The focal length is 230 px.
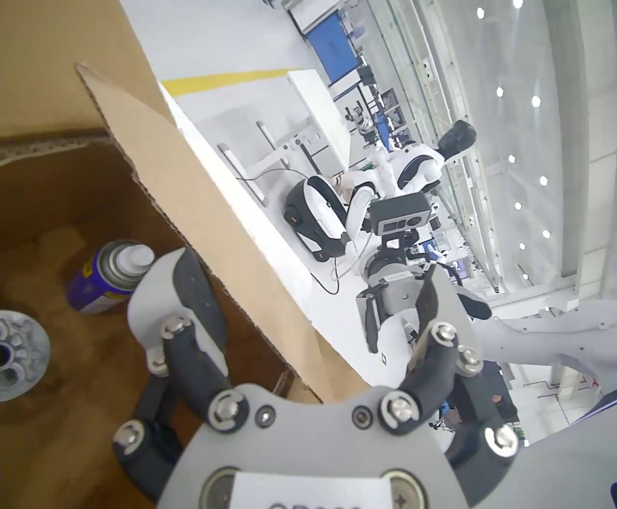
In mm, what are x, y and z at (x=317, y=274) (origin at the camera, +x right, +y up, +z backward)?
(32, -168, -2020)

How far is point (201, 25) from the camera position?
1.828m

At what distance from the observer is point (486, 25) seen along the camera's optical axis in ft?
15.201

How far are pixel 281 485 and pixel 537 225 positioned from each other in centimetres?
858.0

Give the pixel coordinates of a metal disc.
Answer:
[21,354]

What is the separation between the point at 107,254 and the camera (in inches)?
6.26

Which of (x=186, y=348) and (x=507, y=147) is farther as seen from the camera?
(x=507, y=147)

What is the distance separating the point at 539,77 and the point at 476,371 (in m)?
7.487

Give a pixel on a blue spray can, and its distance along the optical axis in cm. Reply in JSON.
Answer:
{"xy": [104, 277], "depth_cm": 15.7}

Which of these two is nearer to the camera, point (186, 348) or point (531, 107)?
point (186, 348)

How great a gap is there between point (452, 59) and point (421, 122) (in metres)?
1.552

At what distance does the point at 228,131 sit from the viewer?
1.666 m

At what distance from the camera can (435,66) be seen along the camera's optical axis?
5485 millimetres

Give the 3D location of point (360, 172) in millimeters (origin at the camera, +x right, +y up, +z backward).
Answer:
(384, 674, -1887)

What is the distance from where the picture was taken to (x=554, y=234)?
554.8 centimetres

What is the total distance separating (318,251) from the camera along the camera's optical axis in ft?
6.569

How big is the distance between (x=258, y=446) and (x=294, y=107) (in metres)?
3.690

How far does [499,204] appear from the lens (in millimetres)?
6481
